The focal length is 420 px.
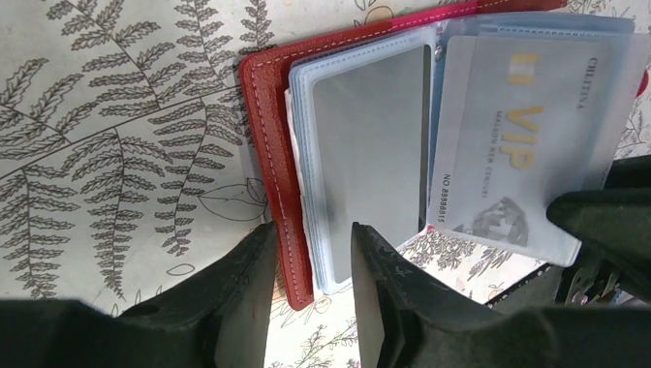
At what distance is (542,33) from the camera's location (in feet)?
0.468

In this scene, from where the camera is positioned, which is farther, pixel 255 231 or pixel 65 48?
pixel 255 231

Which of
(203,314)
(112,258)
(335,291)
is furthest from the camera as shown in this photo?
(335,291)

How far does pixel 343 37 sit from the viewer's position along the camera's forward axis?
5.41 inches

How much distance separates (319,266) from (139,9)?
4.17 inches

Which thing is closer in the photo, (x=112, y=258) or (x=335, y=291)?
(x=112, y=258)

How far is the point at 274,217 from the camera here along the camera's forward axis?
0.147 metres

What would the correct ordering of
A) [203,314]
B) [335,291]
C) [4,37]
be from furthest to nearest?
[335,291] → [4,37] → [203,314]

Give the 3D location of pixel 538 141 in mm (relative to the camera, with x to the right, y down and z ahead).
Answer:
(81, -16, 158)

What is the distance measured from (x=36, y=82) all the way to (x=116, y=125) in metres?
0.021

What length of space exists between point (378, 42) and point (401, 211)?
7.2 cm

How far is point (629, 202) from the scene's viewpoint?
0.142 meters

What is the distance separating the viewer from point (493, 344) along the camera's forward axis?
38 mm

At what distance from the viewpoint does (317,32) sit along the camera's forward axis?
13.4 cm

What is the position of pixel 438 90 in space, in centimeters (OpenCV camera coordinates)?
(4.5, -3.8, 16.8)

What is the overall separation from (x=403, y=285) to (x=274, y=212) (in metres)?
0.068

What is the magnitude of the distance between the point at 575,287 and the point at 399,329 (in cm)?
35.1

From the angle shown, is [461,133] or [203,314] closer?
[203,314]

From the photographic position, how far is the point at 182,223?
0.136m

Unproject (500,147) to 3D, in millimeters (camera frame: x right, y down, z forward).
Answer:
(70, -15, 166)

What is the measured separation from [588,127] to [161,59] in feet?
0.468

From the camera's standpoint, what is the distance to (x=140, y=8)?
10.5 centimetres

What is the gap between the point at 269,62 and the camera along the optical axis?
0.413 ft
